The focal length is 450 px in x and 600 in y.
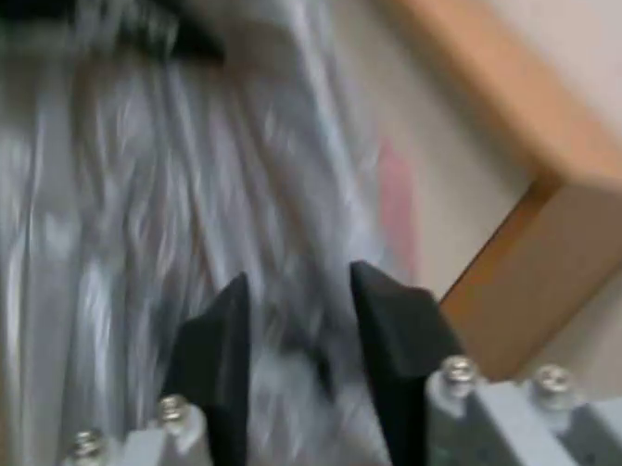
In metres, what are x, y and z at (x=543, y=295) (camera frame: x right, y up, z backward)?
(0.224, -0.045, -0.451)

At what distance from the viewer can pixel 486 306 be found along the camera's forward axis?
381 millimetres

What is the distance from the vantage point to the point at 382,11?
363 millimetres

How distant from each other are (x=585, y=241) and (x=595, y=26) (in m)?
0.270

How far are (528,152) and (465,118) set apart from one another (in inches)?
1.86

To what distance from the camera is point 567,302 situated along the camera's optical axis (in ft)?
1.747

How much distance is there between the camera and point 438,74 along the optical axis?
328mm

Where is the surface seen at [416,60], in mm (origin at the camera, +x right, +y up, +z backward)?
(78, 97, -343)

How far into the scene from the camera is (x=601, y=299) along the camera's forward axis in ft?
1.830

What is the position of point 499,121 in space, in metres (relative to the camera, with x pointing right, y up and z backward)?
(0.119, 0.053, -0.294)

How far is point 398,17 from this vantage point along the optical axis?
349 millimetres

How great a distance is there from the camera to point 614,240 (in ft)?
1.503

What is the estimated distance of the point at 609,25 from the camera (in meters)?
0.555

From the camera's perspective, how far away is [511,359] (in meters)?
0.577

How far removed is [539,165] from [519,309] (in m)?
0.187

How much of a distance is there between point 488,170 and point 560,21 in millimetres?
377
